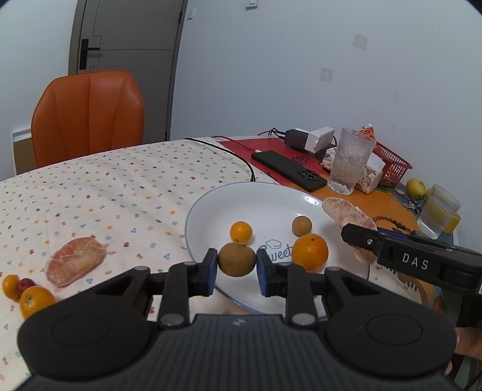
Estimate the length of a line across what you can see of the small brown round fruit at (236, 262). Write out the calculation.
True span ~ 2.2 cm
Edge pixels: (233, 276), (240, 244)
Span in pixels = sqrt((240 - 233)**2 + (276 - 244)**2) = 33 px
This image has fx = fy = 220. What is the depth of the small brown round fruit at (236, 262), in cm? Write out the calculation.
Depth = focal length * true span / span in pixels = 220 * 2.2 / 33 = 14.7 cm
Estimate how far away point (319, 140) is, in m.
0.535
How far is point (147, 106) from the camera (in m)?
1.615
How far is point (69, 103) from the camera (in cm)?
61.3
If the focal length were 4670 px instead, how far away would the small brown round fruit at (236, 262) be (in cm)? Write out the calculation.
Depth = focal length * true span / span in pixels = 4670 * 2.2 / 33 = 311.3 cm
